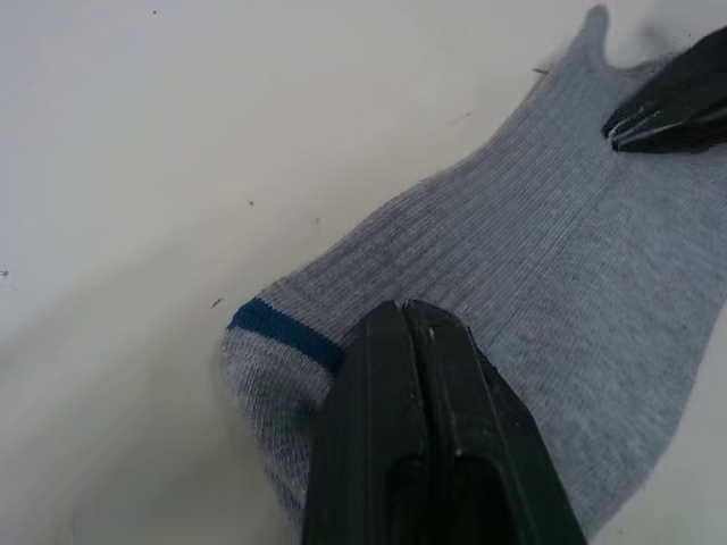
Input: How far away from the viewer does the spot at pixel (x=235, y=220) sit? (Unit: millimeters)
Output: That's 118 millimeters.
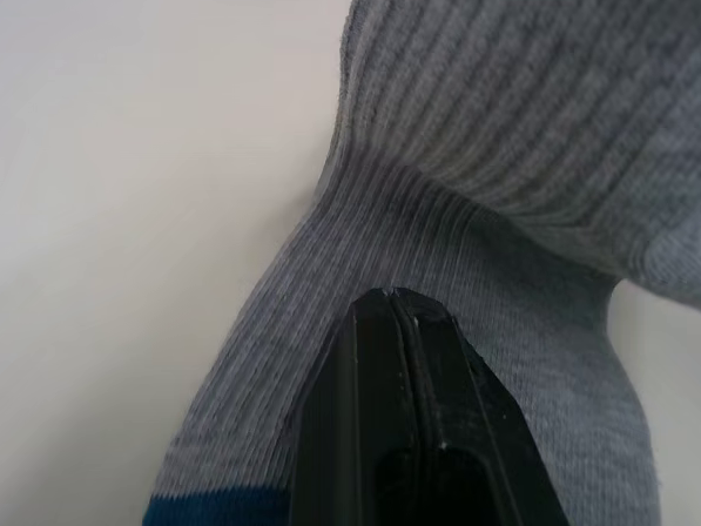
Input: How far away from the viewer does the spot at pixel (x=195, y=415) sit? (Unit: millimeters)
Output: That's 81 millimeters.
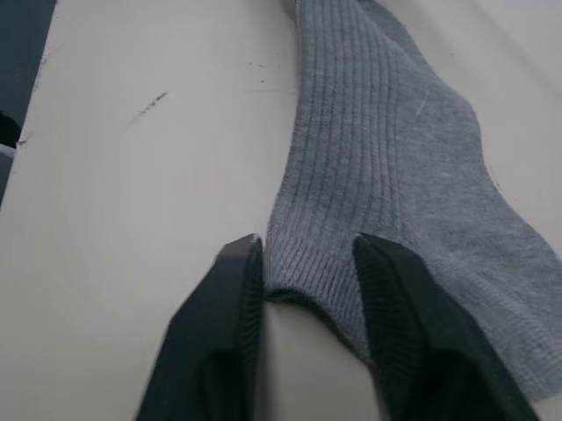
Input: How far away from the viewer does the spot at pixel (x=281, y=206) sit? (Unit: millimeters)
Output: That's 103 millimeters.
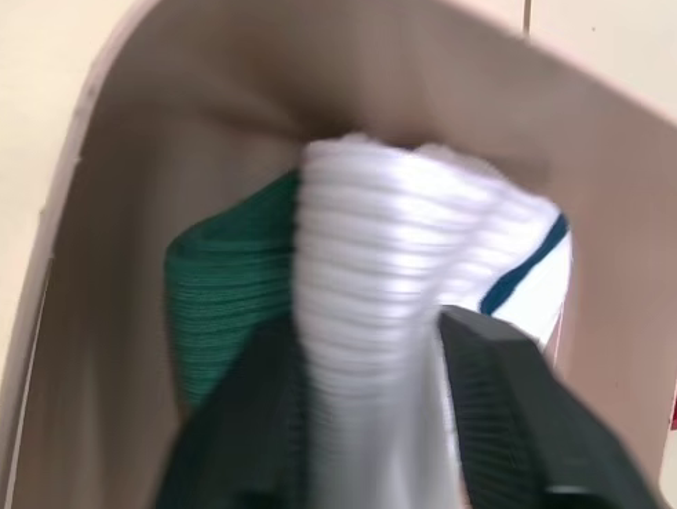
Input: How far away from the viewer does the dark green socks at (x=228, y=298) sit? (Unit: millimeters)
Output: That's 91 millimeters.
